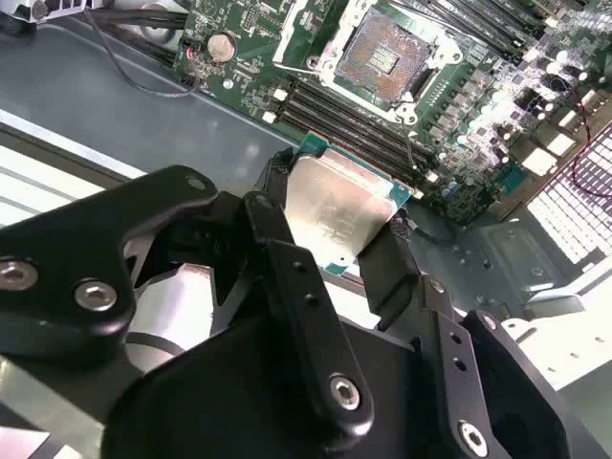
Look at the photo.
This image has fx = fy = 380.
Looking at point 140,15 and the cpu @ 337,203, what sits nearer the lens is the cpu @ 337,203.
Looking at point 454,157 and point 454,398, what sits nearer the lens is point 454,398.
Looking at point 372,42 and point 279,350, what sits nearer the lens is point 279,350.
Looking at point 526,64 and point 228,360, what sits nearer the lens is point 228,360.
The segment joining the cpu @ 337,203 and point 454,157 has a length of 226 millimetres.
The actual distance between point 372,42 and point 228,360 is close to 272 millimetres.
